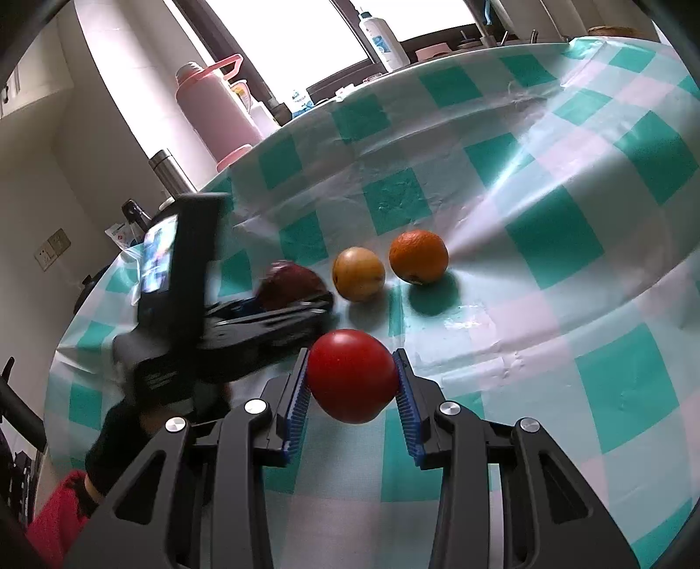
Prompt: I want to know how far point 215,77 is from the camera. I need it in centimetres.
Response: 40.2 cm from the camera.

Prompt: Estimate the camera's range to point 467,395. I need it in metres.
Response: I'd estimate 0.128 m.

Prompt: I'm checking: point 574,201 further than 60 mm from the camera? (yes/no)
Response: yes

